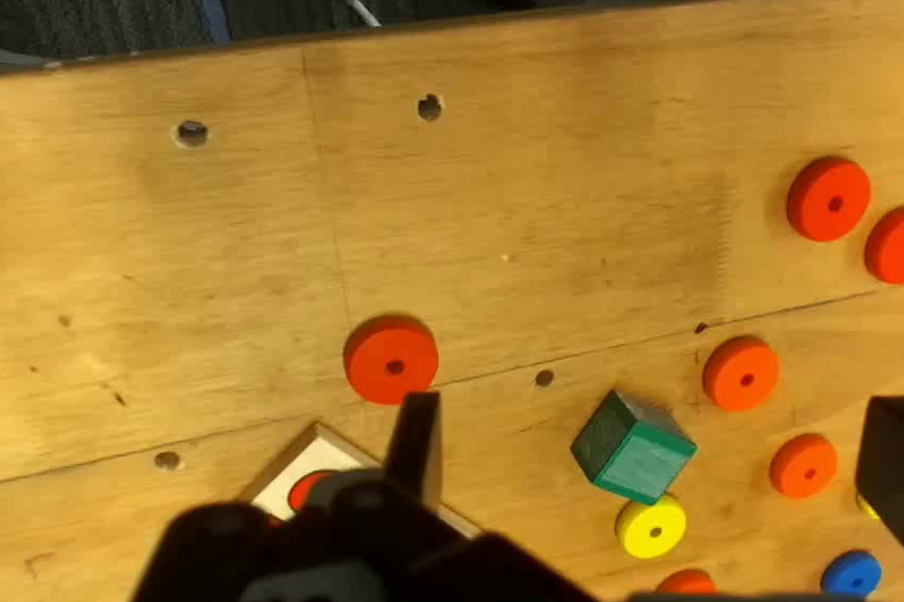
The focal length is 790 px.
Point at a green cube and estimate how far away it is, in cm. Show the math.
Pixel: (634, 453)
Edge pixels: (589, 419), (673, 480)
Size in the image = sqrt((673 - 589)^2 + (480 - 419)^2) = 104 px
True size ≈ 4.8 cm
Distance from the camera = focal length * true size / size in the image = 790 * 4.8 / 104 = 36.5 cm
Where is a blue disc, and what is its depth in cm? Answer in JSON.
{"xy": [850, 574], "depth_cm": 48.0}
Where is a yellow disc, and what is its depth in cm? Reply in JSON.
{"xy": [653, 527], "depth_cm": 40.6}
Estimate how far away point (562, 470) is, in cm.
38.0
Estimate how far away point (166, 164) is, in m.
0.264
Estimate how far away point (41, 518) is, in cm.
30.7
